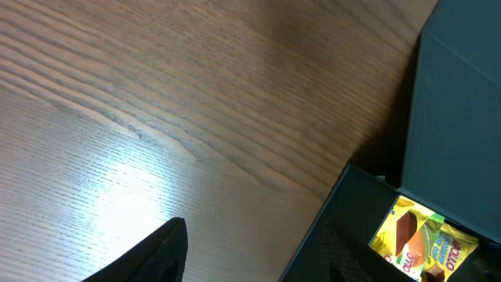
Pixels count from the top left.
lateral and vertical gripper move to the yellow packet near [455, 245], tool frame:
right 24 centimetres; down 17 centimetres
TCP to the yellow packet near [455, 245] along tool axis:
14 centimetres
